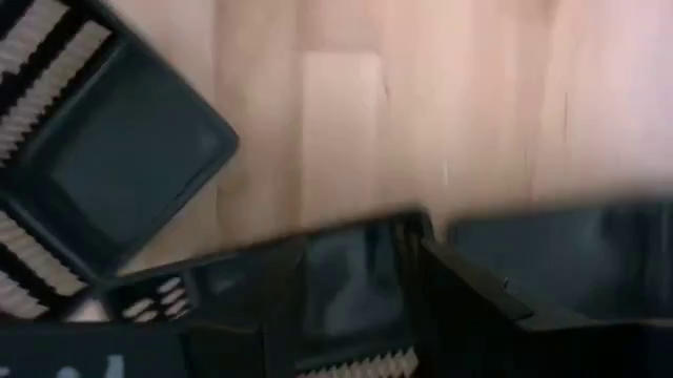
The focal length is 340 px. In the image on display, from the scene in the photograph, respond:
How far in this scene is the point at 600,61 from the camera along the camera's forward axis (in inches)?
7.54

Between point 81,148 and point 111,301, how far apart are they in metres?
0.09

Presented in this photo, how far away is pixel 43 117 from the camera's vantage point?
19.6 centimetres

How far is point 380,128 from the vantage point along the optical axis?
19.6cm

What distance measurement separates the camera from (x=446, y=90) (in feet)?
0.64

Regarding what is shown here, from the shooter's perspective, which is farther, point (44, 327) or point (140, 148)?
point (140, 148)

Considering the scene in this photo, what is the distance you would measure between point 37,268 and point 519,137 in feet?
0.96

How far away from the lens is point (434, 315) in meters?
0.09

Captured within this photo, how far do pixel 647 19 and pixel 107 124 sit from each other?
312 millimetres

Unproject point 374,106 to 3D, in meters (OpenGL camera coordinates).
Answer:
(0.023, 0.048, -0.195)

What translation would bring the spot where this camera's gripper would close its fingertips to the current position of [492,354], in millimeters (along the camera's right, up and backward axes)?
(20, -14, 43)

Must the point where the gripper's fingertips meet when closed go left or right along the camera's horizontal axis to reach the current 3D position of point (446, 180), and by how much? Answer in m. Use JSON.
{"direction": "right", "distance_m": 0.055}

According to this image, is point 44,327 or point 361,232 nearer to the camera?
point 44,327

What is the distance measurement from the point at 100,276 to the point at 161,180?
6.9 centimetres

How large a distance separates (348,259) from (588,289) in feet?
0.47

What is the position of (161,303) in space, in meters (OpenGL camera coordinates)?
(-0.102, -0.067, -0.200)

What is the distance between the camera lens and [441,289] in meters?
0.09

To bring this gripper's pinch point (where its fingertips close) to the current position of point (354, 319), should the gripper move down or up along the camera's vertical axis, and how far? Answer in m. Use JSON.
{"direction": "down", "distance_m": 0.058}

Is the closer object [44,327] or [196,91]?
[44,327]

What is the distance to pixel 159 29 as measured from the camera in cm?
19.5

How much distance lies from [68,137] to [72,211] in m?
0.04

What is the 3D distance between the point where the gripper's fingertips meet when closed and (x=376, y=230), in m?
0.09

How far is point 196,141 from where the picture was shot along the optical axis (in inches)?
7.75

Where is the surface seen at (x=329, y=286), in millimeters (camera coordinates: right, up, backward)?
(-3, -55, -197)

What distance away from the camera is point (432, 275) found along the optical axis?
92 millimetres
